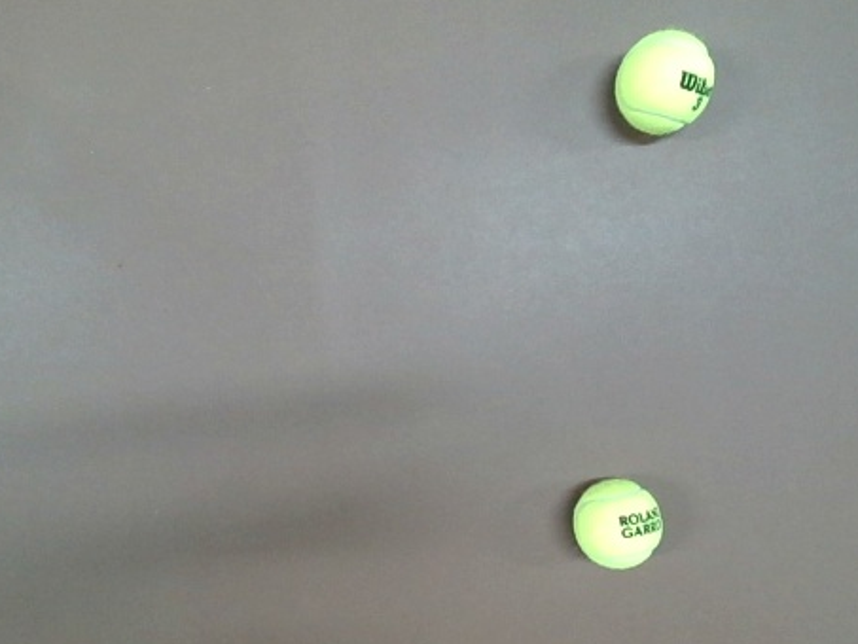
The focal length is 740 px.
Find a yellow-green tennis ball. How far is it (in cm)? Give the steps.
Pixel: (667, 71)
Opposite edges: (643, 38), (685, 123)
Size in pixels = sqrt((685 - 643)**2 + (123 - 38)**2) = 95 px
True size ~ 6.3 cm
Depth = focal length * true size / size in pixels = 740 * 6.3 / 95 = 49.1 cm
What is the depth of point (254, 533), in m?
0.607
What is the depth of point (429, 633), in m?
0.618
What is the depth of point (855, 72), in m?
0.541
